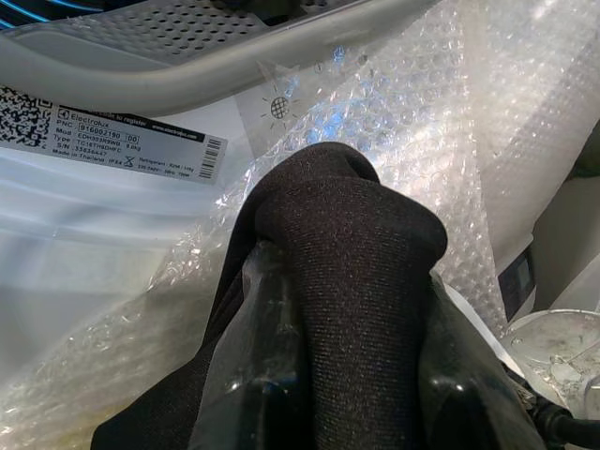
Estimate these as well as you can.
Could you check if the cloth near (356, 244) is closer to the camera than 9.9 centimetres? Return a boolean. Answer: True
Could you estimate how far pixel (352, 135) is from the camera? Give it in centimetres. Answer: About 18.0 centimetres
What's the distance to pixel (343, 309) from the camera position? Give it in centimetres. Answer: About 6.1 centimetres
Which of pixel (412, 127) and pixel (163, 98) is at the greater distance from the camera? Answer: Pixel (412, 127)
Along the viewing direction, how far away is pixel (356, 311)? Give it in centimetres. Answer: About 6.0 centimetres
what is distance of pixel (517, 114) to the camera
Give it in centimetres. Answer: About 24.4 centimetres
